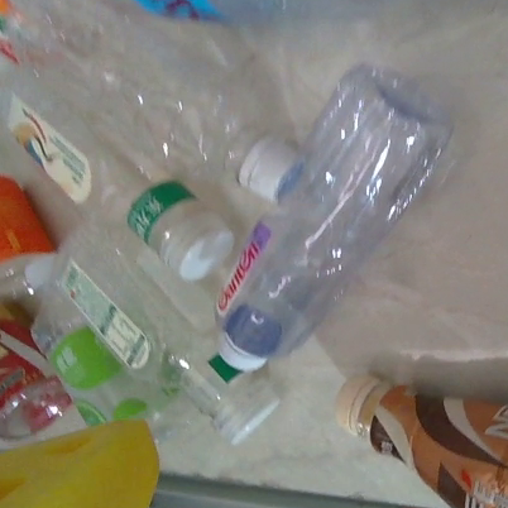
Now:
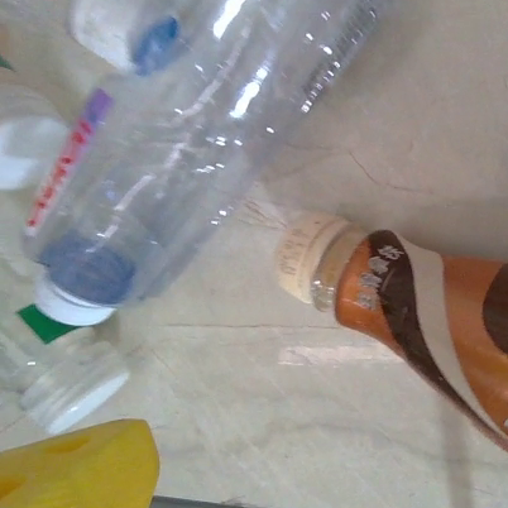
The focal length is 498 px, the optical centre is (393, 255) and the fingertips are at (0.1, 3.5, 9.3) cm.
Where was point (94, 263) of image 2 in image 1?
[260, 331]
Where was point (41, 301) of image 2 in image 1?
[224, 355]
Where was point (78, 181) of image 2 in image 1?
[250, 281]
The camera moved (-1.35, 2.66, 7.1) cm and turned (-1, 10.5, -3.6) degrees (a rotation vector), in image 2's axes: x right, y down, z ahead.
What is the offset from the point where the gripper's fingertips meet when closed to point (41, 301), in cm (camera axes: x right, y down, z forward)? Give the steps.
Match in image 1: (224, 355)
Lens distortion: small
Corrected for the turn = (224, 355) rotated by (1, -10.5, 3.6) degrees = (109, 339)
Disparity in x = 109 − 41 = 68 px
Pixels from centre = 109 − 393 = -284 px
Depth = (focal length × move right − pixels from centre × move ahead) ÷ disparity = (498 × (-1.35) − (-284) × 7.1) ÷ 68 = (-672.3 − (-2016.4)) ÷ 68 = 1344.1 ÷ 68 = 19.8 cm
Right of the camera ≈ -14.2 cm
Down from the camera ≈ 1.8 cm
Offset = (right, down, depth) − fingertips = (-14.2, 1.8, 19.8) − (0.1, 3.5, 9.3) = (-14.3, -1.7, 10.5) cm
If I closed now, would that point be between the fingertips? no
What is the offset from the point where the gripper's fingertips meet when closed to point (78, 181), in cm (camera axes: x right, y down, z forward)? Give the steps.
Match in image 1: (250, 281)
Lens distortion: small
Corrected for the turn = (250, 281) rotated by (1, -10.5, 3.6) degrees = (143, 261)
Disparity in y = 261 − 181 = 80 px
Pixels from centre = 261 − 255 = 6 px
Depth = (focal length × move down − pixels from centre × move ahead) ÷ disparity = (498 × 2.66 − 6 × 7.1) ÷ 80 = (1324.68 − 42.6) ÷ 80 = 1282.08 ÷ 80 = 16.0 cm
Right of the camera = (x − centre x) × depth ÷ focal length = (78 − 393) × 16.0 ÷ 498 = -10.1 cm
Down from the camera = (y − centre y) × depth ÷ focal length = (181 − 255) × 16.0 ÷ 498 = -2.4 cm
Offset = (right, down, depth) − fingertips = (-10.1, -2.4, 16.0) − (0.1, 3.5, 9.3) = (-10.2, -5.9, 6.7) cm
If I closed now, would that point be between the fingertips? no
